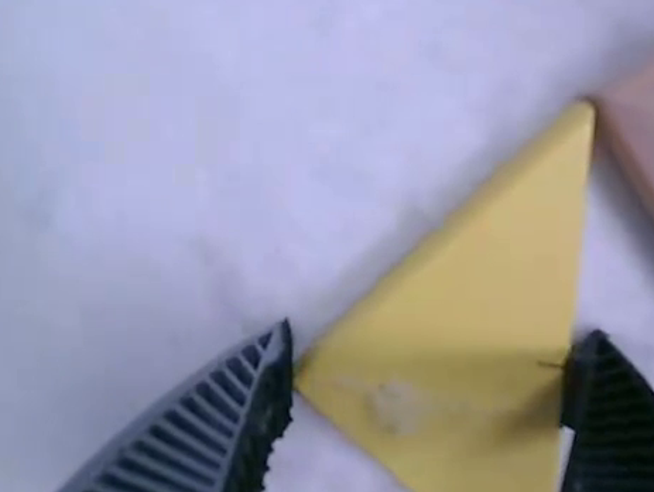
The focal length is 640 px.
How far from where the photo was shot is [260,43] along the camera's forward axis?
10.7 centimetres

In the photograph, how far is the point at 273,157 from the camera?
11.4cm

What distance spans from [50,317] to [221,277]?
0.036m

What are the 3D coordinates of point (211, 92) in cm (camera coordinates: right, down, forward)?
(-2.0, -2.7, 11.0)

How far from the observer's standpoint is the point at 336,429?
0.133m

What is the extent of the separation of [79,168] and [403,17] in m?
0.063

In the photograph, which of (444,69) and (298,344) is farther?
(298,344)

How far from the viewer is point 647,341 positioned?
0.123 m

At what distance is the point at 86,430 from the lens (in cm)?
13.7

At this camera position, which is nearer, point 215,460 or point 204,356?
point 215,460

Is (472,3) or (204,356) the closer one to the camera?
(472,3)

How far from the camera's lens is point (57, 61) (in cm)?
11.1

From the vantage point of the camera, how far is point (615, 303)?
4.77 inches

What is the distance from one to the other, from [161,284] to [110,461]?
1.60 inches

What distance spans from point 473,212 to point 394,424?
0.144 feet

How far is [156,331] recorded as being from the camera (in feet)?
0.422

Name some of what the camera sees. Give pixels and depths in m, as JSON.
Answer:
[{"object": "yellow triangle", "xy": [472, 375], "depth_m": 0.119}]

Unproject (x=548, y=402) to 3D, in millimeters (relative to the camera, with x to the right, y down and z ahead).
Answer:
(41, 29, 119)
